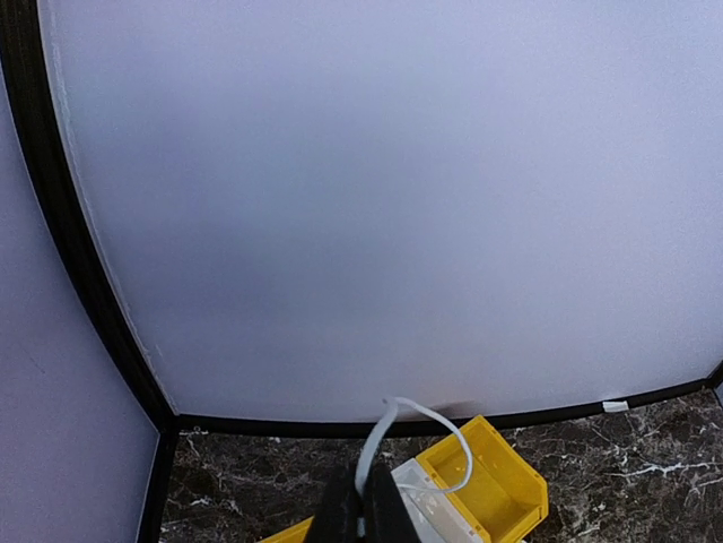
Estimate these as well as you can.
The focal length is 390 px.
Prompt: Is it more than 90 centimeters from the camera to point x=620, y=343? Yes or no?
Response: no

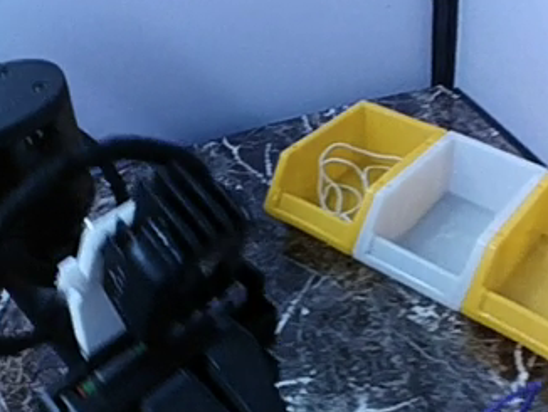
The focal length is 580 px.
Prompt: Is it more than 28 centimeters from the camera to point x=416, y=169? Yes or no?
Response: yes

